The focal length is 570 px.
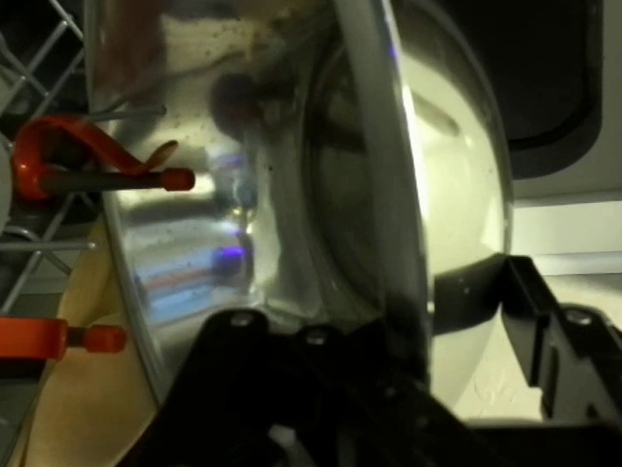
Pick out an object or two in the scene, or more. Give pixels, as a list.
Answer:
- silver bowl (279, 220)

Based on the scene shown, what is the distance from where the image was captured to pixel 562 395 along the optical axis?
11.1 centimetres

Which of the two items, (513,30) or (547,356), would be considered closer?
(547,356)

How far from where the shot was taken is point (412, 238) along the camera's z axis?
4.54 inches

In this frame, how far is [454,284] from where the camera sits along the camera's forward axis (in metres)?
0.14

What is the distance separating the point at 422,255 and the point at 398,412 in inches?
1.42

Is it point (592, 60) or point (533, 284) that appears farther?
point (592, 60)

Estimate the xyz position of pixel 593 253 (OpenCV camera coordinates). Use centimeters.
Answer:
(21.2, 1.5, 40.7)

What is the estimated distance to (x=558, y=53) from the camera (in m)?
0.32

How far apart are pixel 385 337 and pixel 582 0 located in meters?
0.26

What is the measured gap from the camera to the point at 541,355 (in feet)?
0.41

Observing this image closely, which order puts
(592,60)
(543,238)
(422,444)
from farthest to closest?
(543,238), (592,60), (422,444)

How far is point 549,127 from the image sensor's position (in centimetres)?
35.9

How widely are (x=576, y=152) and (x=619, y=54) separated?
0.07m

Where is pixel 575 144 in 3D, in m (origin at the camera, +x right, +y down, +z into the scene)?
(0.171, -0.058, 0.353)

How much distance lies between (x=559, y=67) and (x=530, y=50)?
0.068ft

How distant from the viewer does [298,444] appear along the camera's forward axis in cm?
9.8

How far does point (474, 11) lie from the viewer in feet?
1.05
